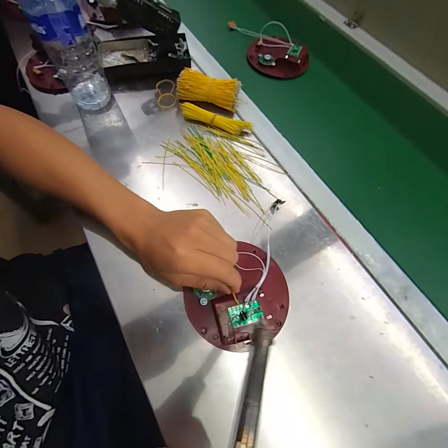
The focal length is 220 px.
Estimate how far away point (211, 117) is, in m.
0.347
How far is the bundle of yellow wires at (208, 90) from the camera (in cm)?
36.0
